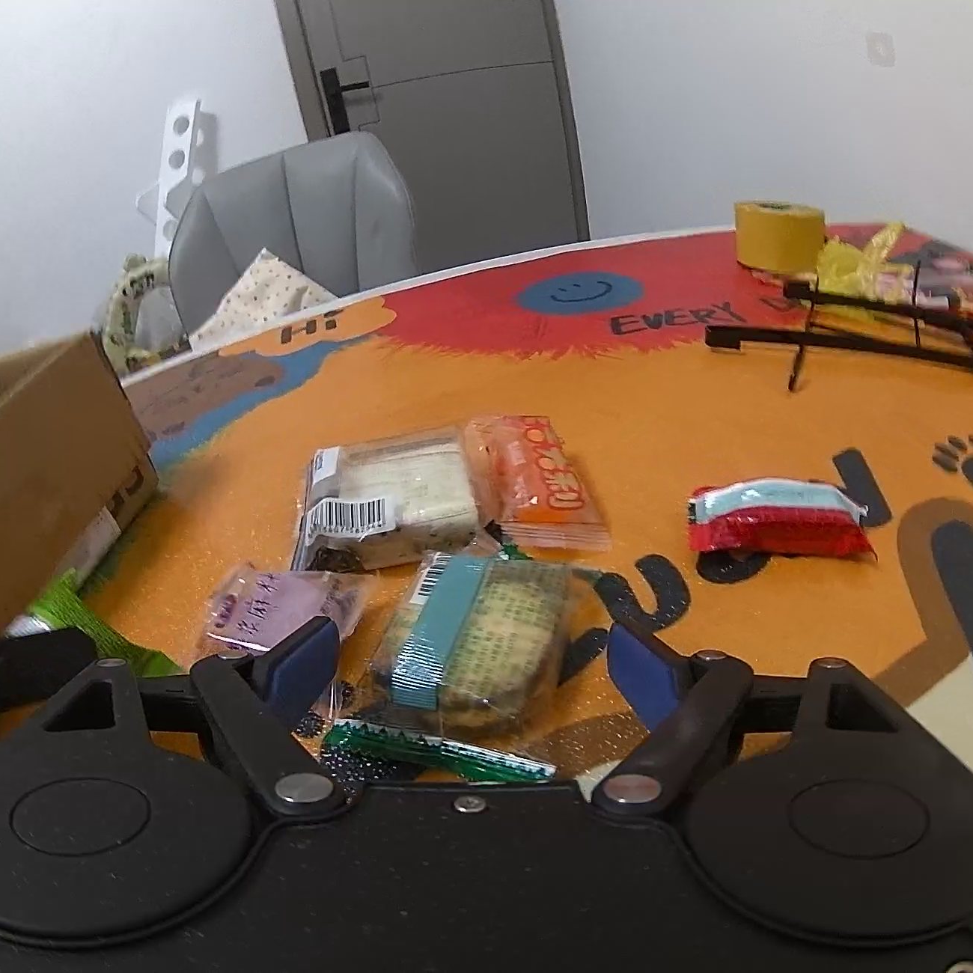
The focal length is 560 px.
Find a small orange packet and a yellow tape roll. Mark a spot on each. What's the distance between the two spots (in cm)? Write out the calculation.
Small orange packet: pixel (543, 501), depth ≈ 18.8 cm
Yellow tape roll: pixel (780, 238), depth ≈ 35.4 cm
Gap across the image ≈ 29.6 cm
Depth gap = 35.4 − 18.8 = 16.6 cm
Total distance = √(gap across the image² + depth gap²) = √(29.6² + 16.6²) = 33.9 cm
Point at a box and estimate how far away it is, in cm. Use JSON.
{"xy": [27, 471], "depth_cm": 18.9}
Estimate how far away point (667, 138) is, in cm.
109.6
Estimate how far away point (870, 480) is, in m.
0.190
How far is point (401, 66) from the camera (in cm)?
138.2
